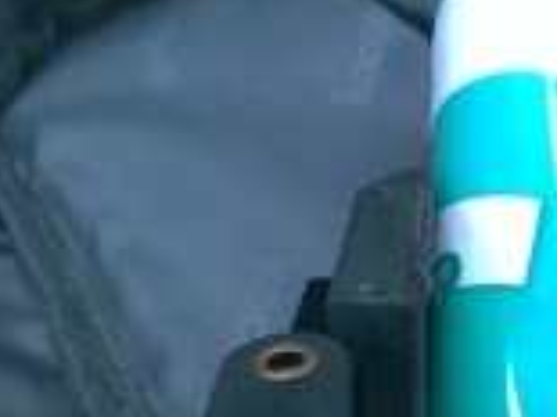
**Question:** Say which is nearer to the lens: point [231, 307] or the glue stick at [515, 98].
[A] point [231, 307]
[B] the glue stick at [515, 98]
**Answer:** B

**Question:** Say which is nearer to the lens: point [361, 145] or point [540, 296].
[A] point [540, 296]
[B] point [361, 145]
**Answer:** A

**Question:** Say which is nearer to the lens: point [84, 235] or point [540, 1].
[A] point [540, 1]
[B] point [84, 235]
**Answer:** A

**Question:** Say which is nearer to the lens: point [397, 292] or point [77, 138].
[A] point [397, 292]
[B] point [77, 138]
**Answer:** A

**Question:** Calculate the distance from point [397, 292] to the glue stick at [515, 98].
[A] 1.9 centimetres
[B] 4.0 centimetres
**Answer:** B

